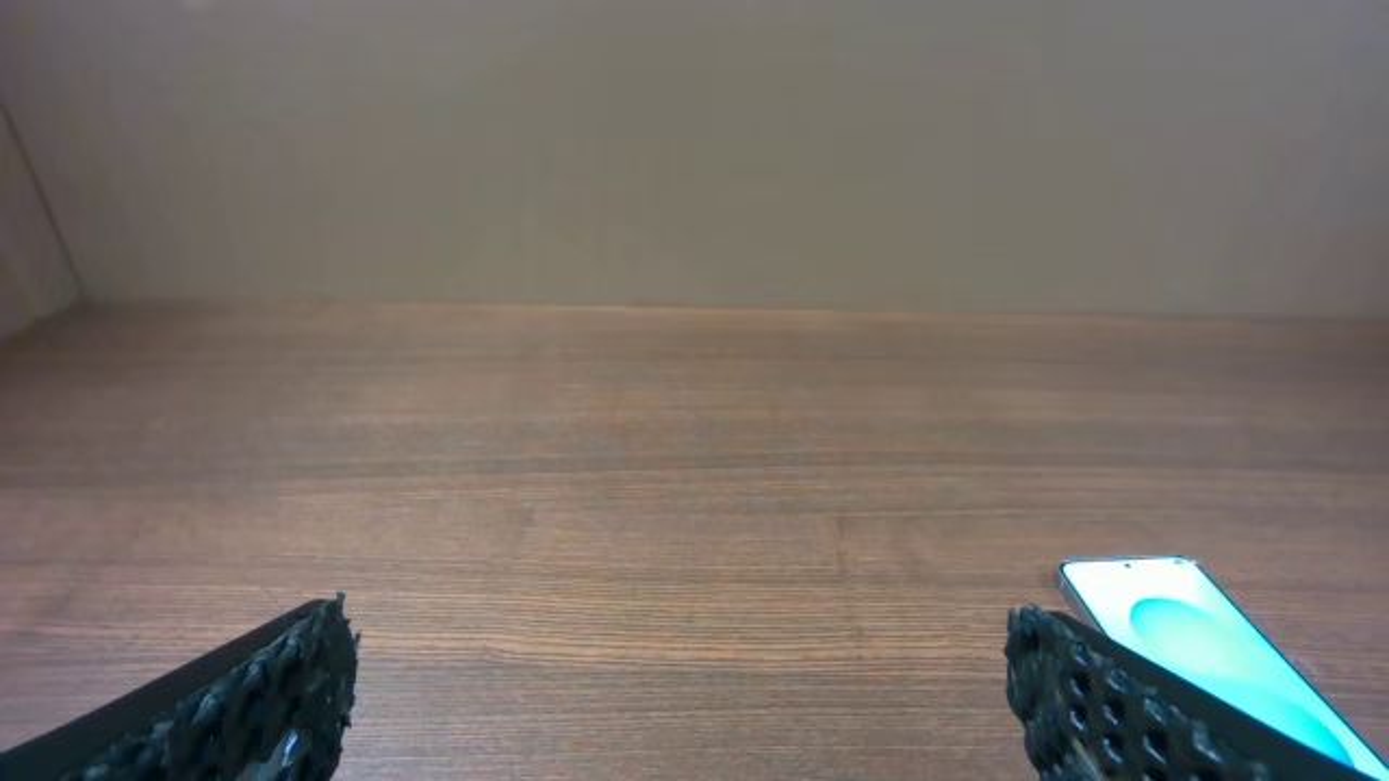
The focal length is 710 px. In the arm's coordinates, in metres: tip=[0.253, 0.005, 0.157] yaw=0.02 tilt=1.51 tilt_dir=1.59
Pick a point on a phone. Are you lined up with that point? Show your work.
Phone: pixel (1151, 599)
Where the gripper would land if lowered straight down: below the image
Offset right in the image ≈ 0.214 m
Offset up in the image ≈ 0.166 m
Image right, in the arm's axes = (cos(yaw), sin(yaw)) = (cos(0.02), sin(0.02)) = (1.000, 0.020)
Image up, in the arm's axes = (-sin(yaw), cos(yaw)) = (-0.020, 1.000)
Move = offset right × image right + offset up × image up = 0.214 × (1.000, 0.020) + 0.166 × (-0.020, 1.000) = (0.211, 0.170) m
Goal = tip + move = (0.253, 0.005) + (0.211, 0.170) = (0.464, 0.175) m
Distance to move = √(0.211² + 0.170²) = 0.271 m
Lined up (within 0.02 m)? 0.271 ≥ 0.02, so no
